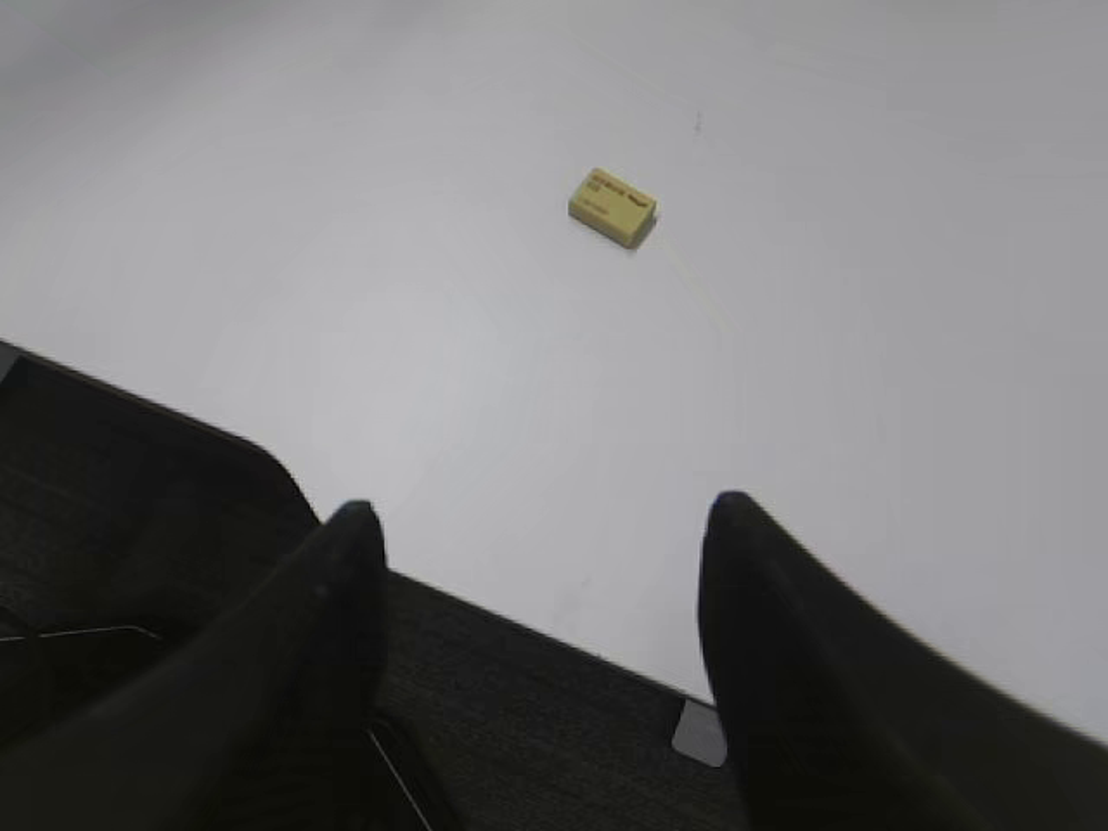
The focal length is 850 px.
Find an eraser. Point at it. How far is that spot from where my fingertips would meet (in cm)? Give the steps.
Where the fingertips would meet: pixel (549, 562), depth: about 12.1 cm
Eraser: pixel (606, 203), depth: about 36.0 cm
Forward = object depth - fingertip depth = 36.0 - 12.1 = 23.9 cm
Right of the fingertips: about 2.2 cm
Down from the fingertips: about -10.2 cm
Total distance = sqrt(forward^2 + right^2 + down^2) = sqrt(23.9^2 + 2.2^2 + (-10.2)^2) = 26.1 cm
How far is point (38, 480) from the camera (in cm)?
102.4
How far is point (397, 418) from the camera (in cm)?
33.2
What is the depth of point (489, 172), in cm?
37.6
